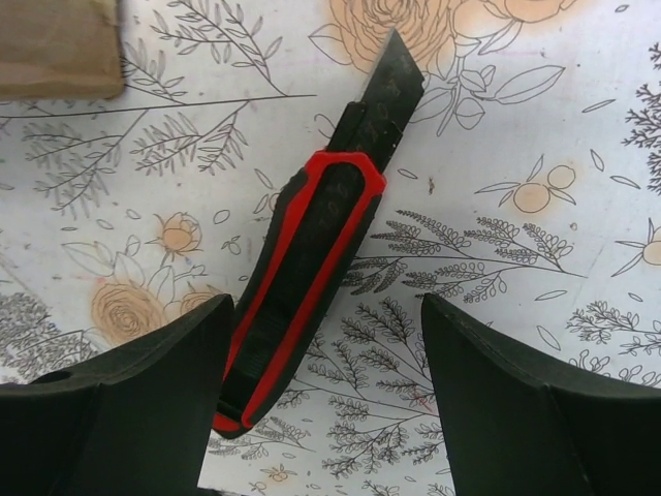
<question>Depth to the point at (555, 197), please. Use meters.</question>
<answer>Approx. 0.136 m</answer>
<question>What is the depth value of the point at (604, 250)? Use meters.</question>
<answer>Approx. 0.140 m</answer>
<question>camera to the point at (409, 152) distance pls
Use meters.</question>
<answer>Approx. 0.139 m</answer>
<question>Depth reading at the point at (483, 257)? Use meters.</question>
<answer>Approx. 0.148 m</answer>
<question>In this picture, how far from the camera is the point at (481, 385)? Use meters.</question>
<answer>Approx. 0.093 m</answer>
